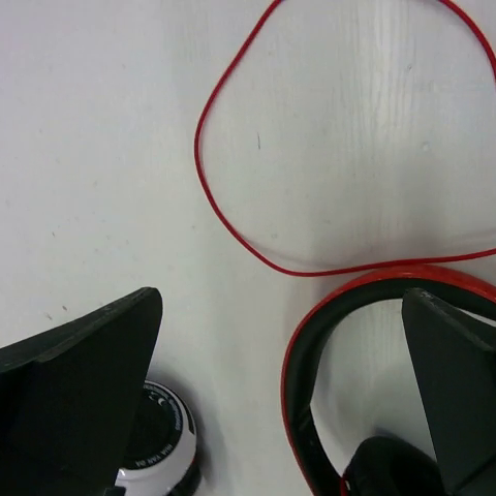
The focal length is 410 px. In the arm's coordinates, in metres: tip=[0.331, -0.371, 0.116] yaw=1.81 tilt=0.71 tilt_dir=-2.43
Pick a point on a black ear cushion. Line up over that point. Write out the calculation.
Black ear cushion: pixel (389, 467)
Where the gripper would land: (353, 235)
Error right in the image ≈ 0.035 m
Error up in the image ≈ -0.132 m
Image right, in the arm's axes = (cos(yaw), sin(yaw)) = (cos(1.81), sin(1.81)) = (-0.237, 0.972)
Image up, in the arm's axes = (-sin(yaw), cos(yaw)) = (-0.972, -0.237)
Move = error right * image right + error up * image up = 0.035 * (-0.237, 0.972) + (-0.132) * (-0.972, -0.237) = (0.120, 0.065) m
New position = tip + move = (0.331, -0.371) + (0.120, 0.065) = (0.451, -0.306) m
Distance to move = sqrt(0.120^2 + 0.065^2) = 0.136 m
Lined up already (within 0.02 m)? 0.136 >= 0.02, so no
